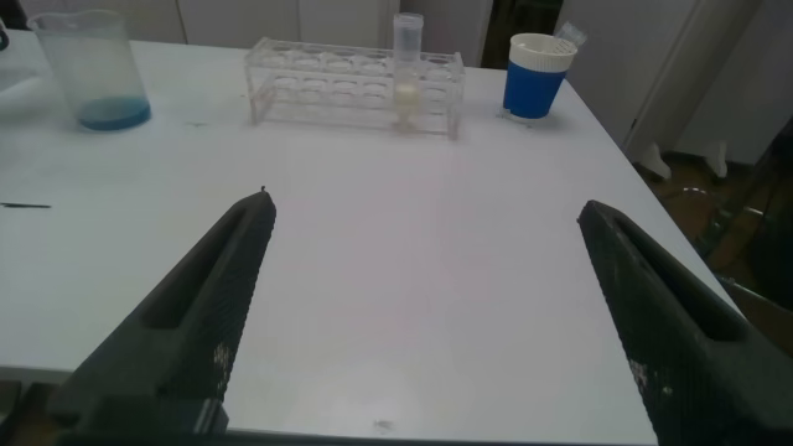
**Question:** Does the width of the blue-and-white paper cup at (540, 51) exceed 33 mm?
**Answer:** Yes.

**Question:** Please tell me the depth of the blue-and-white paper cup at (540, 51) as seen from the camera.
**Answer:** Maybe 0.488 m.

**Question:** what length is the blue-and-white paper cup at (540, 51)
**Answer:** Probably 0.102 m.

